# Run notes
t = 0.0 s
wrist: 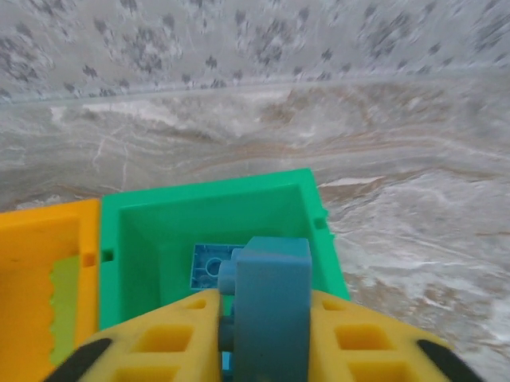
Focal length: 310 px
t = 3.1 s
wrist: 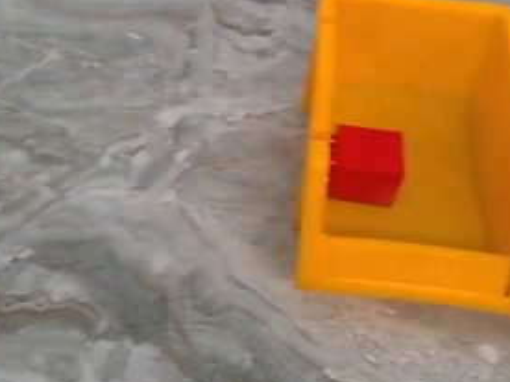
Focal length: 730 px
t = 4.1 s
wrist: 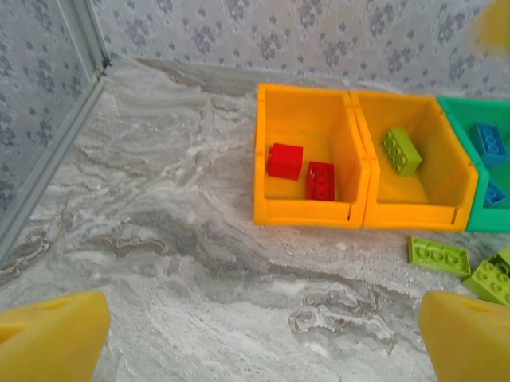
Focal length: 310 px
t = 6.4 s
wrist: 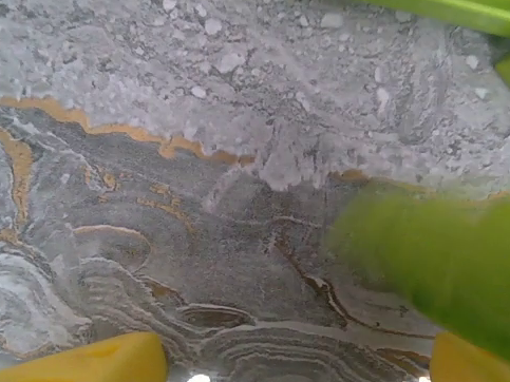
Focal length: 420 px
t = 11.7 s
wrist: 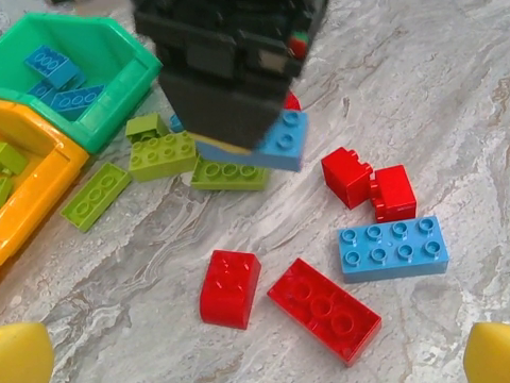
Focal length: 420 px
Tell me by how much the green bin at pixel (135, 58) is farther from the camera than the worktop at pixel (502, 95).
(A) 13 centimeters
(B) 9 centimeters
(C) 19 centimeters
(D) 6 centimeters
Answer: B
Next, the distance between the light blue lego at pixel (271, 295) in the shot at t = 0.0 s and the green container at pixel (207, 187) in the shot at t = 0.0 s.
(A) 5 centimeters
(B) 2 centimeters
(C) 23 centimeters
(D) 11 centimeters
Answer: D
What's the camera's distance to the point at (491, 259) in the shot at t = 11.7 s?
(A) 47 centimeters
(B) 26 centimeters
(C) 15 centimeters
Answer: B
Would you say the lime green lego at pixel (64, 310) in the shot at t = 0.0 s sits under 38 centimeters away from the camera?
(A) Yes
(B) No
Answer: A
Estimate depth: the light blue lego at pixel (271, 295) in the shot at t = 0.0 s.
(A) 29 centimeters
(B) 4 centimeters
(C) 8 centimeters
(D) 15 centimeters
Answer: C
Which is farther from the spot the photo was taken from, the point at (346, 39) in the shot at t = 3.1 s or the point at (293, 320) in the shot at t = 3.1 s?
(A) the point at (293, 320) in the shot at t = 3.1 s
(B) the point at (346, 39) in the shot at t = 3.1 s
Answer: B
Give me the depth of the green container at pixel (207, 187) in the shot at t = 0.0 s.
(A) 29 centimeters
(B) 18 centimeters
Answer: B
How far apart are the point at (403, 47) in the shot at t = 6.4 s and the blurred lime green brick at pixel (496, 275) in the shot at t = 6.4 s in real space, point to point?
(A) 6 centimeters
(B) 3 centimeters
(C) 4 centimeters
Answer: A
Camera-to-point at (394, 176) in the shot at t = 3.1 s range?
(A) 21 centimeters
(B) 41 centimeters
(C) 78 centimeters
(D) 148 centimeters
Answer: B
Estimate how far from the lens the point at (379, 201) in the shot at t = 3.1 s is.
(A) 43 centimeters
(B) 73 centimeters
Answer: A
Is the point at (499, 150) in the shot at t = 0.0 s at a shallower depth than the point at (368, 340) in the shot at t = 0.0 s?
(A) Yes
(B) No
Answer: B
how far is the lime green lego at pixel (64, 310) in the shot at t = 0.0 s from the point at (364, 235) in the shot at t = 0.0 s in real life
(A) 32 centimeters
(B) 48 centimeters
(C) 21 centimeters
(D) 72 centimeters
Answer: C
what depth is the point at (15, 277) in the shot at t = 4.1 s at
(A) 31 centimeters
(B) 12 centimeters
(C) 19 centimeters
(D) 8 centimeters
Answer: A
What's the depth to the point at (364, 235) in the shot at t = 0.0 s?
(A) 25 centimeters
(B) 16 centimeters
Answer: A
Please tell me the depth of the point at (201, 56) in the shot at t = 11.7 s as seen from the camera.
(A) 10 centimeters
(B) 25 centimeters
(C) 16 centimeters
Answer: C
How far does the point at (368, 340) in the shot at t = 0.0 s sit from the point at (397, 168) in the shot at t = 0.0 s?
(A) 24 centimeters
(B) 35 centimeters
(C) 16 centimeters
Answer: A
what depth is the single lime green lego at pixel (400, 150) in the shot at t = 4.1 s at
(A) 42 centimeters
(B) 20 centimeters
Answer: A
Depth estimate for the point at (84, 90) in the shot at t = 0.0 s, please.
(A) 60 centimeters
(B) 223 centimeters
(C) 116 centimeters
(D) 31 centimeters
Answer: D
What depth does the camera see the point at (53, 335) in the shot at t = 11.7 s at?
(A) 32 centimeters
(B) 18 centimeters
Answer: A
